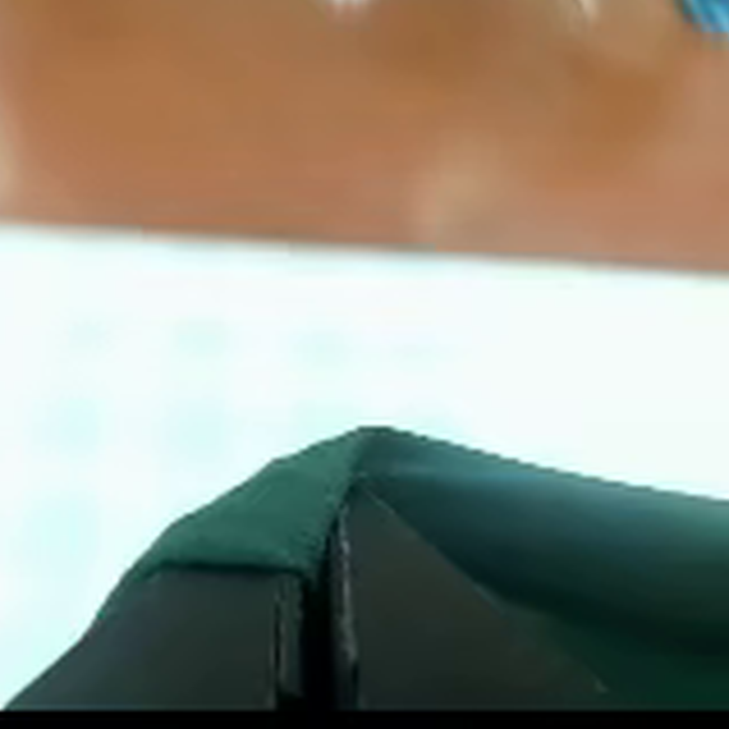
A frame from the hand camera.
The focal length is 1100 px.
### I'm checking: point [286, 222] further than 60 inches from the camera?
No.

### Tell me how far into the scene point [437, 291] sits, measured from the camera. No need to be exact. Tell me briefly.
It's roughly 31 inches from the lens.

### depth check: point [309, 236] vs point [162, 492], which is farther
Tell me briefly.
Point [309, 236], by depth.

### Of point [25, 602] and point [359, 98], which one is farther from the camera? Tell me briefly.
Point [359, 98] sits farther back.

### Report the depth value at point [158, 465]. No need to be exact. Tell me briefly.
It's 26 inches away.

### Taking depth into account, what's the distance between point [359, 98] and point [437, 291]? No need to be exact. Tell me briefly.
8 inches

